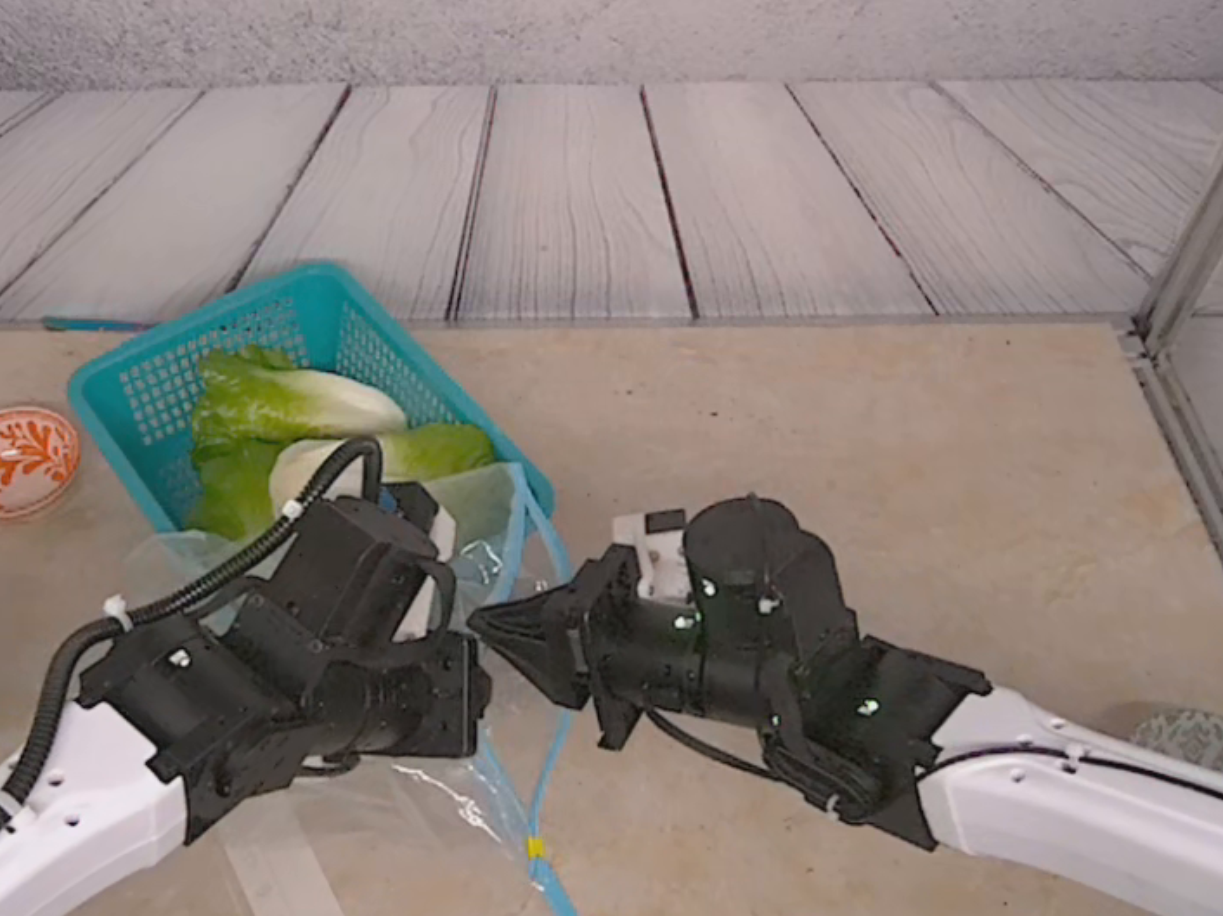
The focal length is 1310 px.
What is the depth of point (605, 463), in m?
1.144
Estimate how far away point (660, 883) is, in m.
0.894
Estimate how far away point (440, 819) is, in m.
0.775
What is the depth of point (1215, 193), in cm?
114.2
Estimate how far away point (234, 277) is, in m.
1.234
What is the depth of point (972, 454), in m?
1.142
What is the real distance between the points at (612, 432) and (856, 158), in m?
0.319
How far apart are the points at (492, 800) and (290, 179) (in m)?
0.603
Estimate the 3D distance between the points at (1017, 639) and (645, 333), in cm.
42.9
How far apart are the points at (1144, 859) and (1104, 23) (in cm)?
75.7
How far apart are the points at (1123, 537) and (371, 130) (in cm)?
71.1
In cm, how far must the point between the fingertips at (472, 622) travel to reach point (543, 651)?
7.8
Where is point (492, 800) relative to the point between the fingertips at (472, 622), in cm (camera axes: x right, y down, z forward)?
1.2, 10.5, -0.3
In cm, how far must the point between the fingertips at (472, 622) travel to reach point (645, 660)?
12.6
